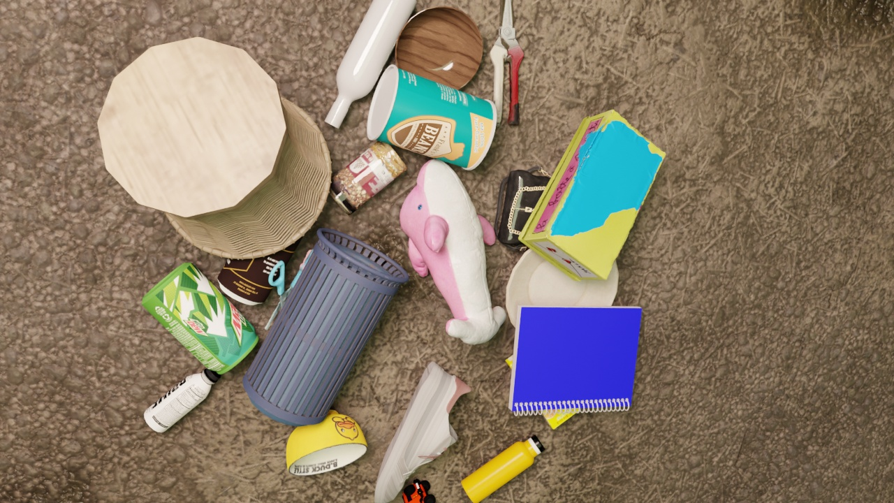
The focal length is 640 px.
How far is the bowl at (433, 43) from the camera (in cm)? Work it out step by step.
Edge pixels: (402, 29), (481, 59)
Physical size ≈ 11.5 cm
Size in pixels = sqrt((481 - 402)^2 + (59 - 29)^2) = 85 px
Depth = focal length * physical size / size in pixels = 640 * 11.5 / 85 = 86.6 cm
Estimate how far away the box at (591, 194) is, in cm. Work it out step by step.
Edge pixels: (634, 128), (557, 267)
Physical size ≈ 22.9 cm
Size in pixels = sqrt((634 - 557)^2 + (267 - 128)^2) = 159 px
Depth = focal length * physical size / size in pixels = 640 * 22.9 / 159 = 92.2 cm
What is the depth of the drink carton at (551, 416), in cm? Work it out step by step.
Edge pixels: (512, 355), (563, 423)
Physical size ≈ 13.6 cm
Size in pixels = sqrt((563 - 512)^2 + (423 - 355)^2) = 85 px
Depth = focal length * physical size / size in pixels = 640 * 13.6 / 85 = 102.4 cm
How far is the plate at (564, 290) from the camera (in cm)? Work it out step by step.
Edge pixels: (505, 292), (617, 267)
Physical size ≈ 17.8 cm
Size in pixels = sqrt((617 - 505)^2 + (292 - 267)^2) = 115 px
Depth = focal length * physical size / size in pixels = 640 * 17.8 / 115 = 99.1 cm
